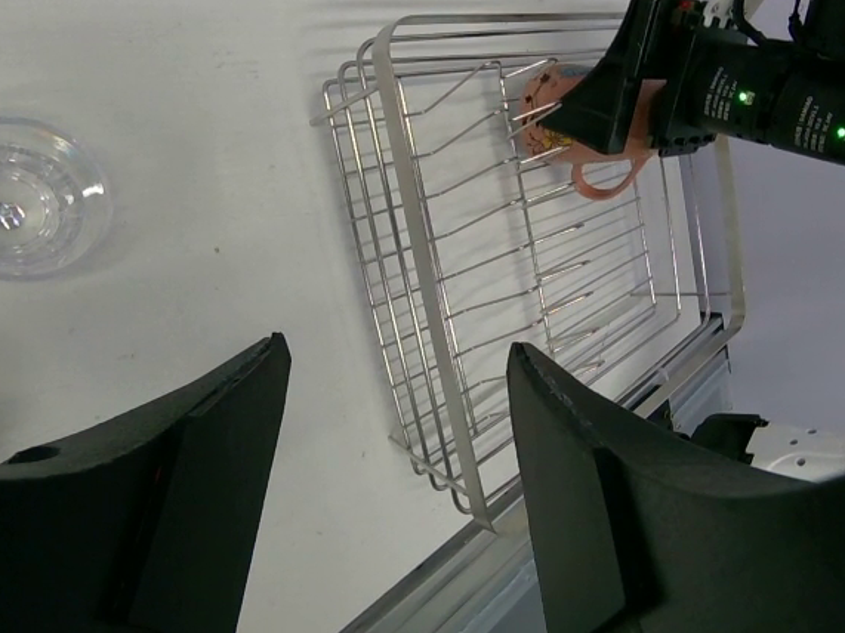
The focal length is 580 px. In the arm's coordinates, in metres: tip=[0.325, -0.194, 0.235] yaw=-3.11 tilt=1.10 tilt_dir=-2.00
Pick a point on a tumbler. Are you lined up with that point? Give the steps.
Tumbler: pixel (15, 197)
Going straight down, the gripper lands at: (144, 326)
Gap right in the picture: about -0.061 m
Gap up in the picture: about 0.063 m
Picture right, in the arm's axes = (cos(yaw), sin(yaw)) = (cos(-3.11), sin(-3.11)) = (-1.000, -0.032)
Picture up, in the arm's axes = (-sin(yaw), cos(yaw)) = (0.032, -1.000)
Move = gap right * picture right + gap up * picture up = -0.061 * (-1.000, -0.032) + 0.063 * (0.032, -1.000) = (0.063, -0.061) m
Target = tip + move = (0.325, -0.194) + (0.063, -0.061) = (0.388, -0.255) m
Distance to move = sqrt(0.063^2 + (-0.061)^2) = 0.088 m
Lined up (within 0.02 m)? 0.088 >= 0.02, so no
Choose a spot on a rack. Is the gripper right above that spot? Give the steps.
Rack: pixel (437, 308)
Going straight down, the gripper lands at: (144, 326)
Gap right in the picture: about 0.126 m
Gap up in the picture: about 0.011 m
Picture right, in the arm's axes = (cos(yaw), sin(yaw)) = (cos(-3.11), sin(-3.11)) = (-1.000, -0.032)
Picture up, in the arm's axes = (-sin(yaw), cos(yaw)) = (0.032, -1.000)
Move = gap right * picture right + gap up * picture up = 0.126 * (-1.000, -0.032) + 0.011 * (0.032, -1.000) = (-0.126, -0.015) m
Target = tip + move = (0.325, -0.194) + (-0.126, -0.015) = (0.199, -0.209) m
Distance to move = sqrt((-0.126)^2 + (-0.015)^2) = 0.127 m
Lined up (within 0.02 m)? 0.127 >= 0.02, so no
